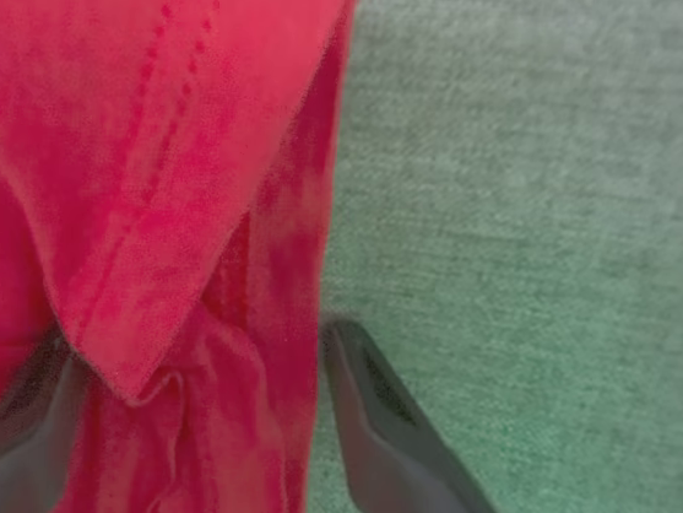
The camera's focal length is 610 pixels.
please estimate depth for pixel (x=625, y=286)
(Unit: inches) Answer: I'd say 3.8 in.
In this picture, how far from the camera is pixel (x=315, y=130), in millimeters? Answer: About 82 mm.
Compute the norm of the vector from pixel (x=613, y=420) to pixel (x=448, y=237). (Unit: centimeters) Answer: Close to 3.7 cm.
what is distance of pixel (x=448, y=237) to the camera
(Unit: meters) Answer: The camera is 0.092 m from pixel (x=448, y=237).
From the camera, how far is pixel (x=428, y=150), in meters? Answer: Approximately 0.088 m.
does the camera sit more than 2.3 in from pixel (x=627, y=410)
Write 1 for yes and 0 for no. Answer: 1
